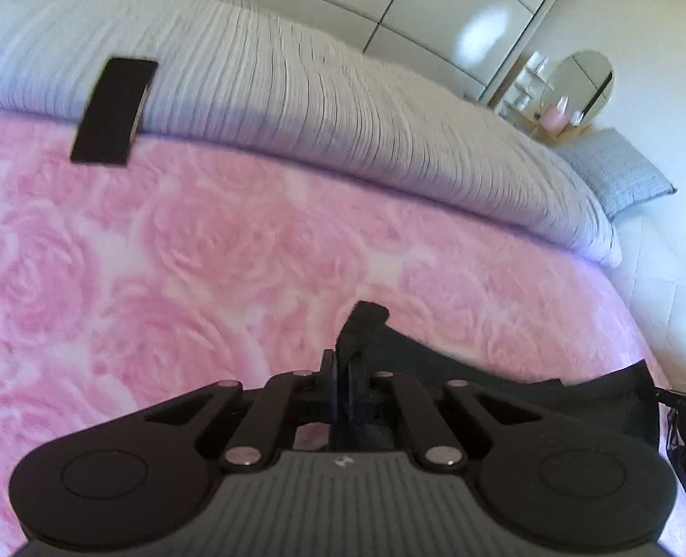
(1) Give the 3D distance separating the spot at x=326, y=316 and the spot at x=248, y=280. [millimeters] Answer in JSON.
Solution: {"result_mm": 71}
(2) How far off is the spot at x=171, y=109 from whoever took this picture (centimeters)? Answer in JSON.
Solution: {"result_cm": 32.5}
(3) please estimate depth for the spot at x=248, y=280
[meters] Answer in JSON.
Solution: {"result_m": 0.273}
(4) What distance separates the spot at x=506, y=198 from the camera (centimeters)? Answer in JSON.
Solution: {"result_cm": 57.5}
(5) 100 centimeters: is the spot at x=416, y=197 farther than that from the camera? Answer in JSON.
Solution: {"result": false}
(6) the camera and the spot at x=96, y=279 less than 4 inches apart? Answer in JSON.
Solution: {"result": false}
